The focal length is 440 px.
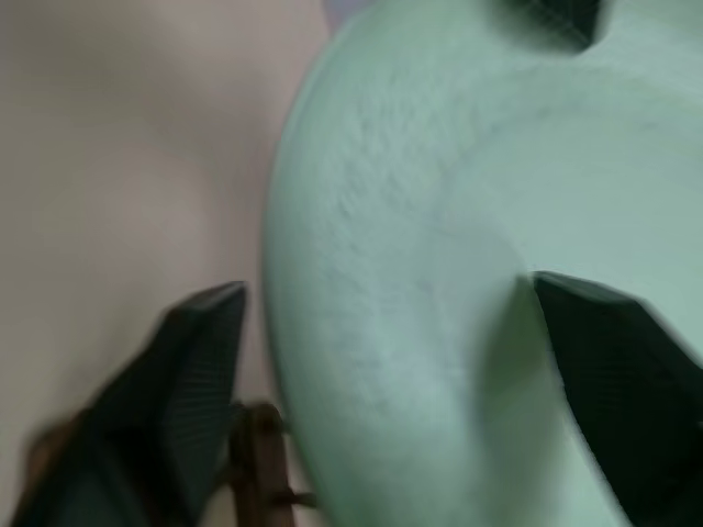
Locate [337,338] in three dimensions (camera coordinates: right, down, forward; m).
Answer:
(-0.002, 0.016, 0.091)

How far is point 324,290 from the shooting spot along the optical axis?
9.2cm

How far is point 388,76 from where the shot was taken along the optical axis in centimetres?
10.9

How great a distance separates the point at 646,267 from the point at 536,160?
4.2 cm

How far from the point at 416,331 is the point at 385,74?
0.064 m

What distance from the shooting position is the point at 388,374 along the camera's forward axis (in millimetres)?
92

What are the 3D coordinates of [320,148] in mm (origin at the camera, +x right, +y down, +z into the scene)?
(-6, -26, 99)

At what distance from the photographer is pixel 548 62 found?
0.398ft

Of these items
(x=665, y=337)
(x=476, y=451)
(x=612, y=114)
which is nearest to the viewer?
(x=665, y=337)

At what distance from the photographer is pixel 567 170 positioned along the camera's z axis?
12.1cm

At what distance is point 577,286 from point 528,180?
3.8cm

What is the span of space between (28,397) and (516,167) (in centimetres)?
19.0

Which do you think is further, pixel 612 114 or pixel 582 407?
pixel 612 114

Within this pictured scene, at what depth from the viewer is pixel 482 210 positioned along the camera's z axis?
0.111m

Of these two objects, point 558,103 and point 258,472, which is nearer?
point 558,103

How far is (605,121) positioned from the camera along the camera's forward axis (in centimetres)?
12.9

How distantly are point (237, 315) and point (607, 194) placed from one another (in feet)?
0.351

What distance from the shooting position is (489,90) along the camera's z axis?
120mm

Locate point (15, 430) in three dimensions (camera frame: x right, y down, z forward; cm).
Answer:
(-12.1, 6.2, 15.7)

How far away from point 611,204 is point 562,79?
3.8 centimetres

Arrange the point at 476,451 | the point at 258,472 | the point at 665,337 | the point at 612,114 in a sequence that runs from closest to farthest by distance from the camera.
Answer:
1. the point at 665,337
2. the point at 476,451
3. the point at 612,114
4. the point at 258,472

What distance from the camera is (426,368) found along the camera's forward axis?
0.096m
